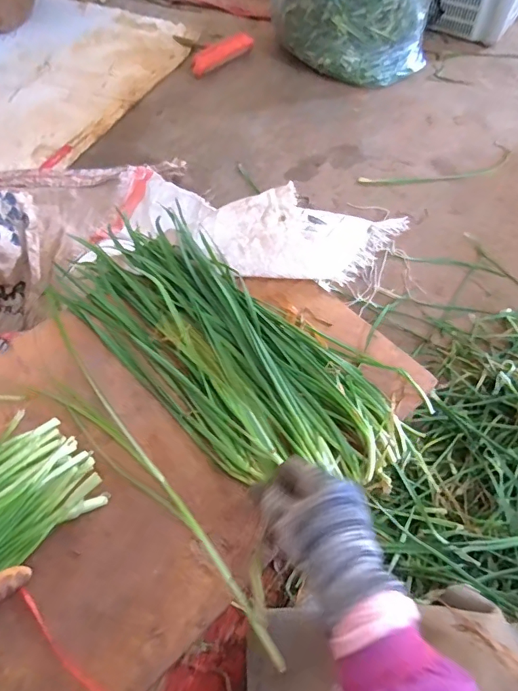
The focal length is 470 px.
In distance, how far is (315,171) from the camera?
1301 mm

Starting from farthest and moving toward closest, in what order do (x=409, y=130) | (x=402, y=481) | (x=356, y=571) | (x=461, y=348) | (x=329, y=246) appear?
(x=409, y=130) → (x=461, y=348) → (x=402, y=481) → (x=329, y=246) → (x=356, y=571)

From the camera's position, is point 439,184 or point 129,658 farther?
point 439,184

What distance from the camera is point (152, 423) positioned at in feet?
1.75

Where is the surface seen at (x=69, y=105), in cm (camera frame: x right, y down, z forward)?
(-60.5, -77.2, 151.6)

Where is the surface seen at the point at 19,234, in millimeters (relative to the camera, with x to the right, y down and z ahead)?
(-495, -232, 993)

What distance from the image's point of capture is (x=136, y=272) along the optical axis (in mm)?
645

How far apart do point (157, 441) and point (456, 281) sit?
33.58 inches

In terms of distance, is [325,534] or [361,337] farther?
[361,337]

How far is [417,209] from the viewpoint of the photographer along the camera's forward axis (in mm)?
1228

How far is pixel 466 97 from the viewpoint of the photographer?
151.0 cm

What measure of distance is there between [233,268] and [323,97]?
45.99 inches

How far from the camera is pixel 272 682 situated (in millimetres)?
445

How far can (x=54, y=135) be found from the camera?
1439mm

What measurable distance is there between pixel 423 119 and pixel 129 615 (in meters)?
1.52

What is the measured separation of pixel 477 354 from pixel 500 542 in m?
0.37

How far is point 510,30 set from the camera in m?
1.76

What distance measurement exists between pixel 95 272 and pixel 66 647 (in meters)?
0.43

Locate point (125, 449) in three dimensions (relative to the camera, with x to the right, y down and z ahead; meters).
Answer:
(-0.142, 0.111, 0.514)

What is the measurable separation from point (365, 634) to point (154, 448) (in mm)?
289

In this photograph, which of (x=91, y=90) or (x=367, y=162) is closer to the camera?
(x=367, y=162)

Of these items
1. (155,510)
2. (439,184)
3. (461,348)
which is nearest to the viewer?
(155,510)

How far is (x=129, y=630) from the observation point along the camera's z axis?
0.44 m
